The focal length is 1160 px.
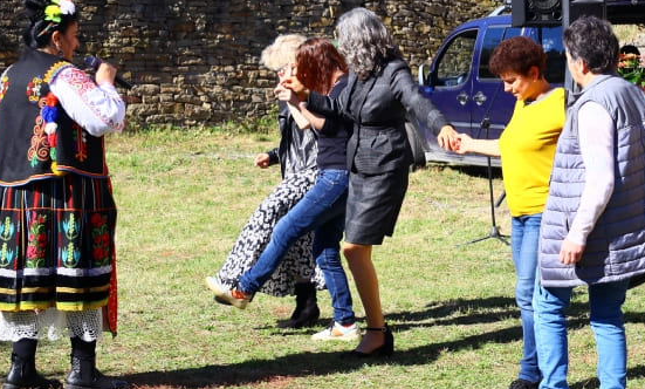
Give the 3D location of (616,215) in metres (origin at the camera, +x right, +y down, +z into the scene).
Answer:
(1.15, 0.08, 4.59)

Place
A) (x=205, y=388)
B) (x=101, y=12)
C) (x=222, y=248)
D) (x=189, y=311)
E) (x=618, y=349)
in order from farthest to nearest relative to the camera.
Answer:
(x=101, y=12)
(x=222, y=248)
(x=189, y=311)
(x=205, y=388)
(x=618, y=349)

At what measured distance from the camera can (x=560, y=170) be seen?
469cm

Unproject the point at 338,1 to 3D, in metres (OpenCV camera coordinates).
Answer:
(0.27, -3.17, 19.14)

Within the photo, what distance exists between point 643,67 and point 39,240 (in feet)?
29.6

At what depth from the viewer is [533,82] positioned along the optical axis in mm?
5186

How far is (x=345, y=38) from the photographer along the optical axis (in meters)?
5.98

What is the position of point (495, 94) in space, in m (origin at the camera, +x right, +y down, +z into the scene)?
(1.99, -1.15, 13.40)

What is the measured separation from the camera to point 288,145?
22.7 ft

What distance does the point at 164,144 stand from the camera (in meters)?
17.1

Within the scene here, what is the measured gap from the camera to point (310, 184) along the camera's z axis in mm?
6797

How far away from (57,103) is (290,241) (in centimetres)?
170

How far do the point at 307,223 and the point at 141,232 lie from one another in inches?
194

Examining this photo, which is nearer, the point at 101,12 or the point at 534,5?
the point at 534,5

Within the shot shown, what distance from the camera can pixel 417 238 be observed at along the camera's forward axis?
10.6 meters

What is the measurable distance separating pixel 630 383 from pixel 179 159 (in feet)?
34.2

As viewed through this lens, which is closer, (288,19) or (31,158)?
(31,158)

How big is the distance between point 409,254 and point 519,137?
4.74 meters

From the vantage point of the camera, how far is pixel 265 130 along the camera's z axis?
60.7ft

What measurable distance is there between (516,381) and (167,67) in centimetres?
1339

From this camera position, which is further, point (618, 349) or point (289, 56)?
point (289, 56)

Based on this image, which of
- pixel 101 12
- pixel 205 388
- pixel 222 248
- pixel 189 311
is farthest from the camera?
pixel 101 12

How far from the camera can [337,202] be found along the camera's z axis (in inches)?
251
